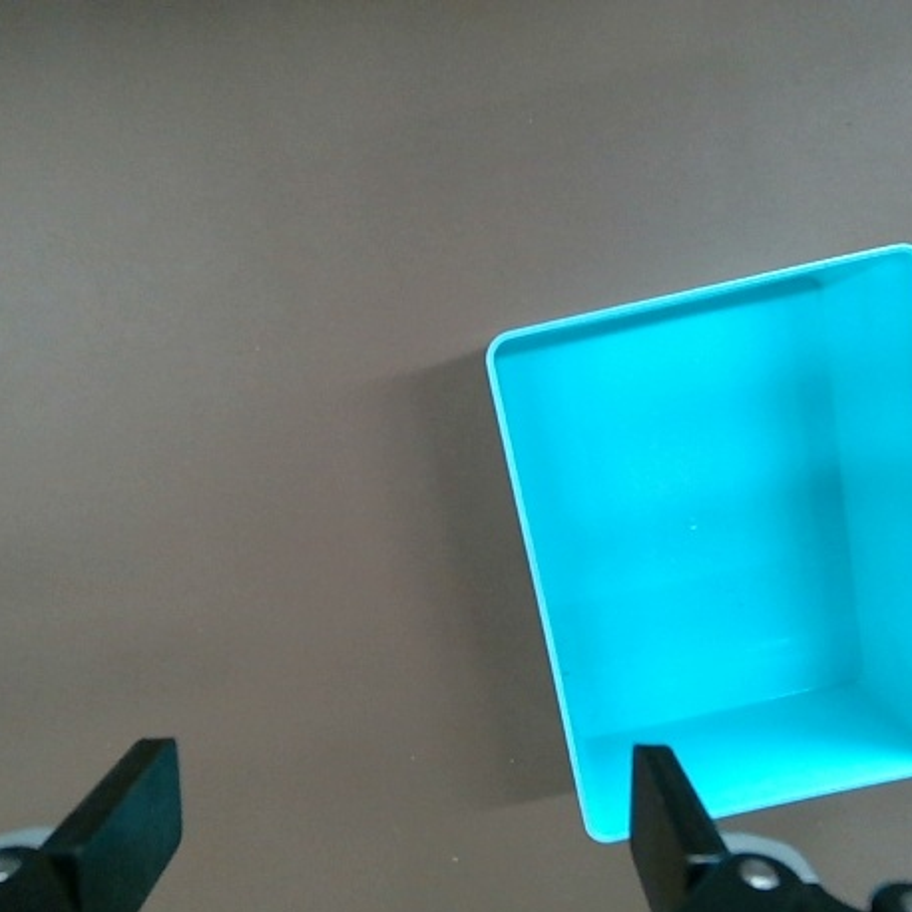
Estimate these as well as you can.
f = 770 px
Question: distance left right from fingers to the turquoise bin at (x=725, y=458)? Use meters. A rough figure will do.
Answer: 0.19m right

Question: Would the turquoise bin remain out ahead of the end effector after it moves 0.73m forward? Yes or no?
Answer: No

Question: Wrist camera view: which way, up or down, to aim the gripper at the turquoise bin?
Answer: Up

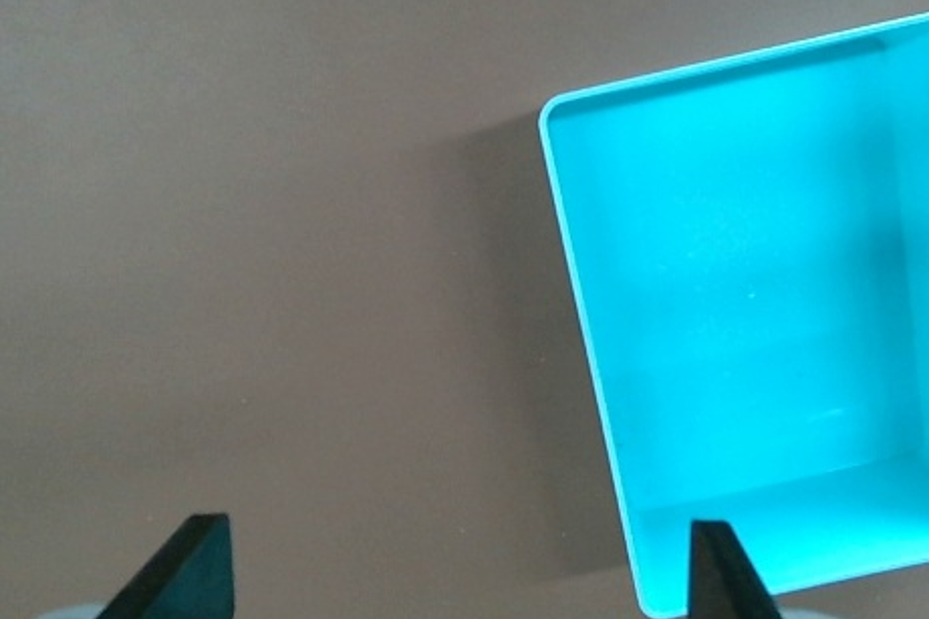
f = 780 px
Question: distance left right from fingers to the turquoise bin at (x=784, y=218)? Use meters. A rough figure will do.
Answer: 0.19m right

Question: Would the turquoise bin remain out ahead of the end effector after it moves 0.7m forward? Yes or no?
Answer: No

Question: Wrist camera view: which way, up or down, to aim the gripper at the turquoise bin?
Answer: Up

